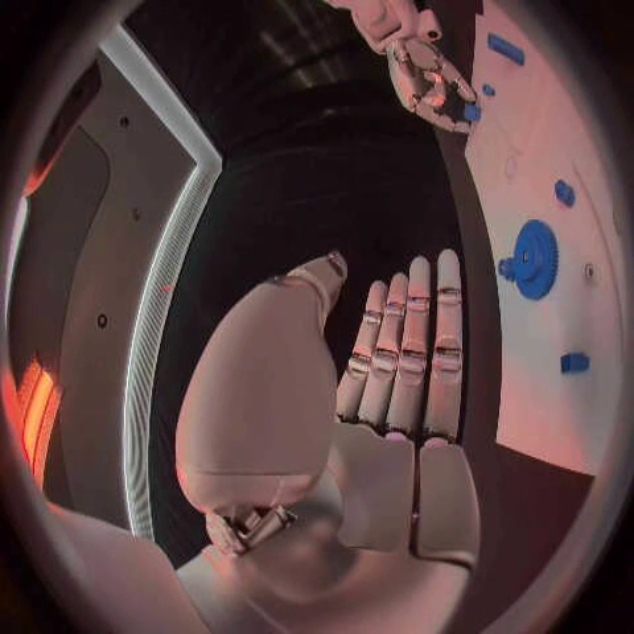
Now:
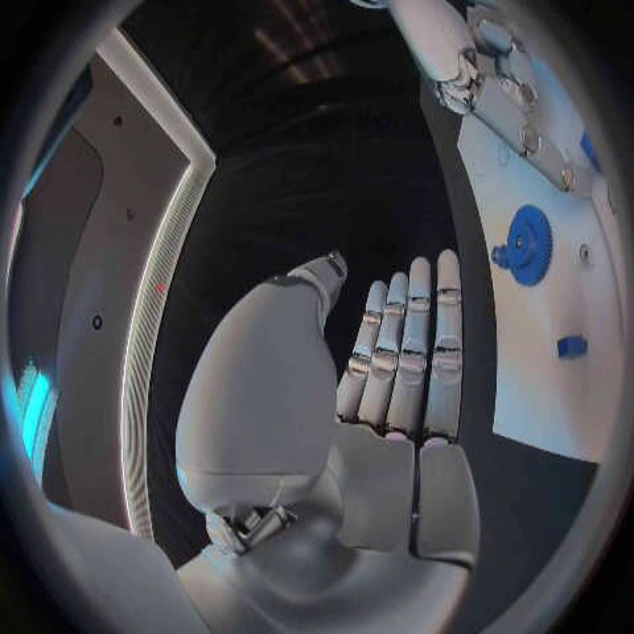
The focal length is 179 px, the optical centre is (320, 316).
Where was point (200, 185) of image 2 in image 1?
[206, 187]
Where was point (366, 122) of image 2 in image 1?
[372, 126]
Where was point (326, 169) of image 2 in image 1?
[332, 173]
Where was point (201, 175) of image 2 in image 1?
[207, 176]
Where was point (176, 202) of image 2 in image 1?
[182, 203]
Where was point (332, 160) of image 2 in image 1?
[337, 164]
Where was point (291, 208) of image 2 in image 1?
[296, 211]
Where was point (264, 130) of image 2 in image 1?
[270, 133]
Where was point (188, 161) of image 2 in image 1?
[194, 163]
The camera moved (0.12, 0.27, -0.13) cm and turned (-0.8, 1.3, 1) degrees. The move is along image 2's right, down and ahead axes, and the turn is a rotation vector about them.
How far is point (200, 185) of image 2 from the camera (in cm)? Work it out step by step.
Same point in image 1: (206, 187)
Lens distortion: too large to triangulate
Estimated depth ≈ 109.1 cm
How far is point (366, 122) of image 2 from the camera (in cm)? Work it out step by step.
Same point in image 1: (372, 126)
Lens distortion: too large to triangulate
Estimated depth ≈ 71.6 cm
